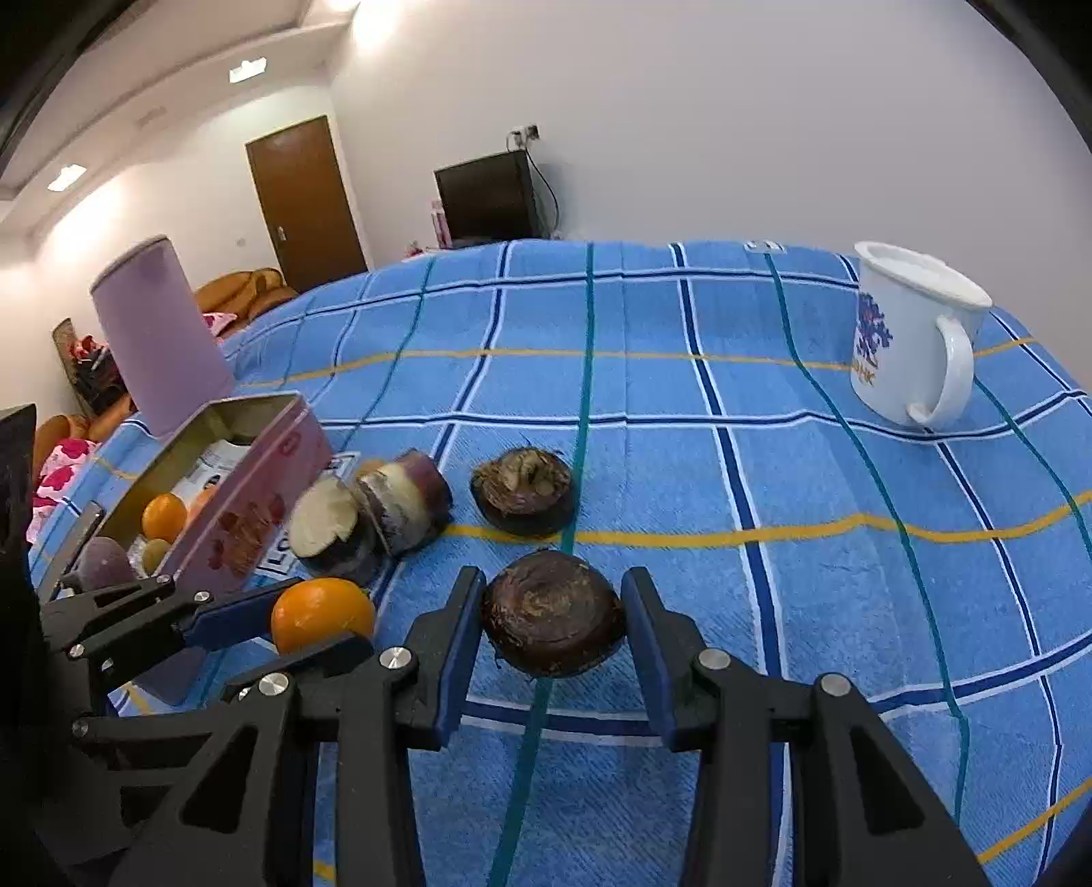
- If the dark round fruit at pixel column 525, row 494 is struck on the side facing toward the orange at pixel column 312, row 611, which way does it get knocked from the camera's view, right or left?
- right
- A point further along the ray from the dark round fruit at pixel column 525, row 494 past the orange at pixel column 312, row 611 lies on which side of the orange at pixel column 312, row 611, right or left?
- left
- If I tell someone to run a cable straight from the camera to one object, which needs more cable, the dark round fruit at pixel column 525, row 494 or the dark wrinkled brown fruit at pixel column 551, row 614?
- the dark round fruit
